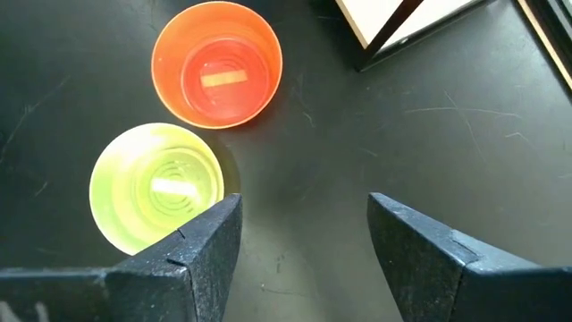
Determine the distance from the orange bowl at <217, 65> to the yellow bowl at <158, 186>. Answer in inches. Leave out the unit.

5.4

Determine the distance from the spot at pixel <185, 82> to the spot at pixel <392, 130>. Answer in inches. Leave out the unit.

8.6

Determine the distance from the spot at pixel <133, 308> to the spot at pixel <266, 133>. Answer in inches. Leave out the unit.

10.4

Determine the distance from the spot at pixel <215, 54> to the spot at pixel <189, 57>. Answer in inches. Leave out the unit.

1.0

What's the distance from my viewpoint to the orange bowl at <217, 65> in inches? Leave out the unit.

11.9

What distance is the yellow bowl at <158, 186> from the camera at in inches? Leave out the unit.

11.5

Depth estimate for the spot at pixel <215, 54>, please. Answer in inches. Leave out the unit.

11.9

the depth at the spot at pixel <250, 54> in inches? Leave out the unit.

11.9

